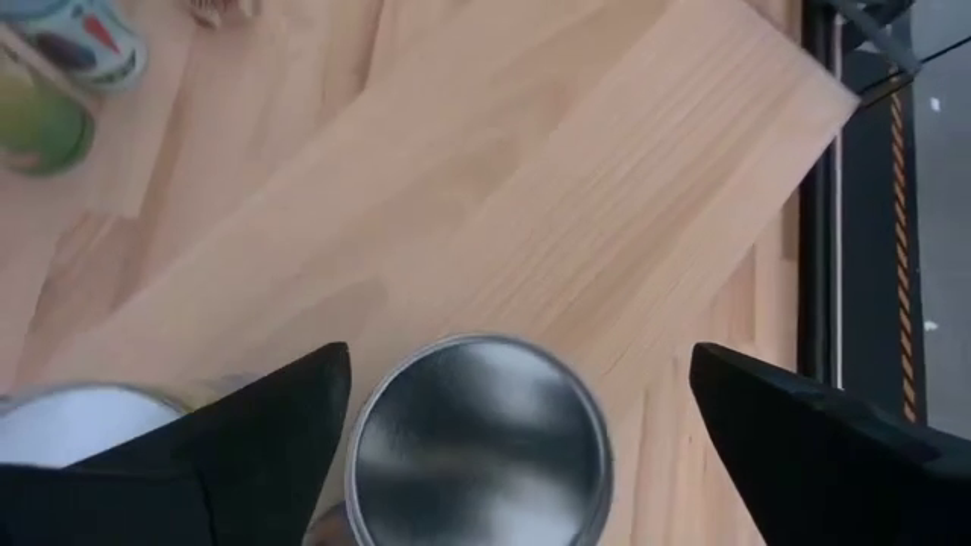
Which way should you move, and how far in each direction, so you point directly at the green-labelled can? Round it.
=> Left by 30 cm, up by 4 cm.
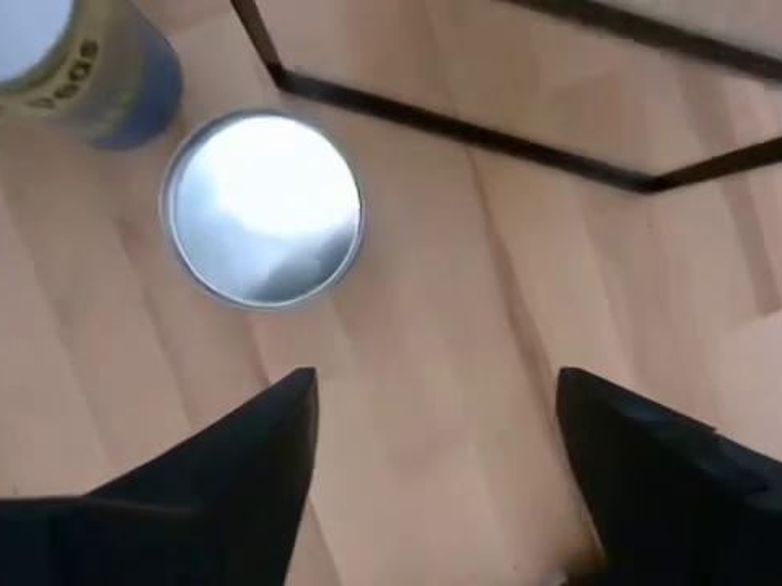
Which way should you move, and how far in each direction, so you point directly at the silvery cylindrical metal can at (x=67, y=59)? Round it.
=> Left by 12 cm, up by 7 cm.
